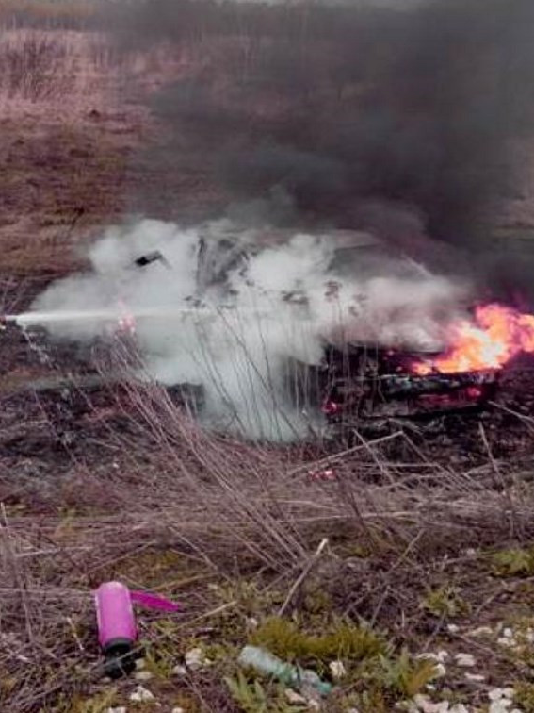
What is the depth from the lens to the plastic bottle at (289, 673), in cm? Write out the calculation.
Opposite edges: (240, 651), (329, 692)
Actual size parallel to the image plane: about 36.1 cm
Size in the image = sqrt((329 - 240)^2 + (692 - 651)^2) = 98 px
Focal length: about 910 px
Depth = focal length * actual size / size in the image = 910 * 36.1 / 98 = 335.2 cm
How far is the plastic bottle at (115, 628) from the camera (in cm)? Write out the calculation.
Opposite edges: (111, 581), (123, 675)
Actual size parallel to the image plane: about 36.1 cm
Size in the image = sqrt((123 - 111)^2 + (675 - 581)^2) = 95 px
Depth = focal length * actual size / size in the image = 910 * 36.1 / 95 = 345.8 cm
